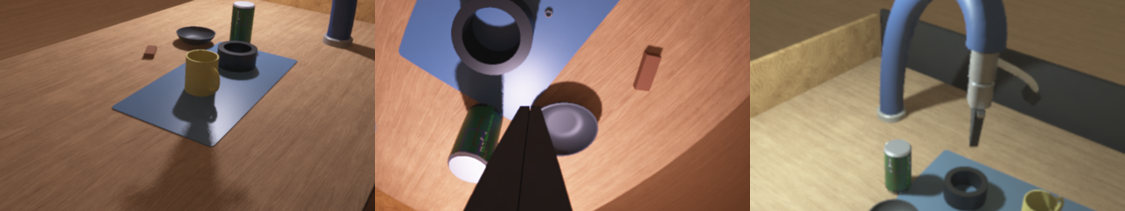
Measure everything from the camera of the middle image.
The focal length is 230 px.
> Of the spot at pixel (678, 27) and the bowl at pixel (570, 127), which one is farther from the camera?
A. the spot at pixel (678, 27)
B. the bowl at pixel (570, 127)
B
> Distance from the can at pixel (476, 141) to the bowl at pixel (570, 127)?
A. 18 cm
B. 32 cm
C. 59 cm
A
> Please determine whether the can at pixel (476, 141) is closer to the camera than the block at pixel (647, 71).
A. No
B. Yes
B
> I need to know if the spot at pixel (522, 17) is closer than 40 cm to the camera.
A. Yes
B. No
A
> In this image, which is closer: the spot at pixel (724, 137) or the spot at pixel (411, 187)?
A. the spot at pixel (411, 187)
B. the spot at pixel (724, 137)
A
